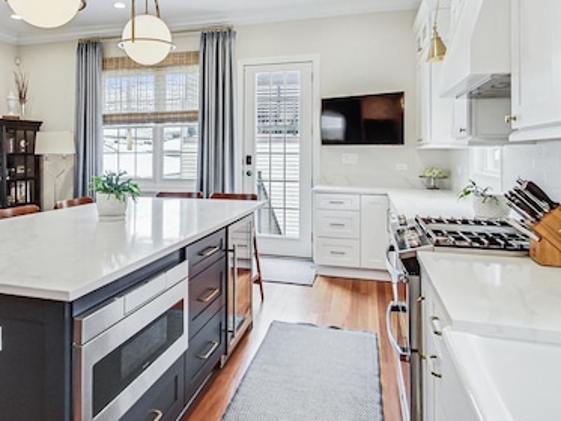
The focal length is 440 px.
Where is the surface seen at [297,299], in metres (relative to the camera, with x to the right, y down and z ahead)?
(0.12, 0.76, 3.98)

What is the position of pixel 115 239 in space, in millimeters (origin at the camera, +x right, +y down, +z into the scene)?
(-741, 128, 1922)

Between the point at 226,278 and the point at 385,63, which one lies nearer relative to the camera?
the point at 226,278

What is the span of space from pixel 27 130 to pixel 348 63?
4180mm

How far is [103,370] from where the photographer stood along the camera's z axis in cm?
142

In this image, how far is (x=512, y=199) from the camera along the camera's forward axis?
2.32 metres

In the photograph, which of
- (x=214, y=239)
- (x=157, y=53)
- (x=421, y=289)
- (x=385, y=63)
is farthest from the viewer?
(x=385, y=63)

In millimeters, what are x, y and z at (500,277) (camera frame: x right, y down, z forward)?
(717, 214, 1595)

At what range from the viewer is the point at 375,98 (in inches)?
189

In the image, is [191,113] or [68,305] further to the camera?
[191,113]

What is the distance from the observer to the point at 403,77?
4.90 m

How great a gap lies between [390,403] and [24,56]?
20.2 feet

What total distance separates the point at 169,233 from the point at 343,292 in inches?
99.5

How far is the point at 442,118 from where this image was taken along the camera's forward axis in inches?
152

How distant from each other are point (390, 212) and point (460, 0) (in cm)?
197

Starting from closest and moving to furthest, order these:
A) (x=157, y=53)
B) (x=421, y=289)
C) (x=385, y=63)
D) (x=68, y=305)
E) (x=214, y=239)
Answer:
(x=68, y=305), (x=421, y=289), (x=214, y=239), (x=157, y=53), (x=385, y=63)

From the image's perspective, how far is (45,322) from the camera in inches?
50.6

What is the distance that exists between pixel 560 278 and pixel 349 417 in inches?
48.1

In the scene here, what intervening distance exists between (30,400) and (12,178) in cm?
496

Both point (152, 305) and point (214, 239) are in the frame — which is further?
point (214, 239)

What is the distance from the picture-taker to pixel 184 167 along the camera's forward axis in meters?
5.57

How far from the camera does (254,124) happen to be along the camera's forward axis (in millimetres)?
5282

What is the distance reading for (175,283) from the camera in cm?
188
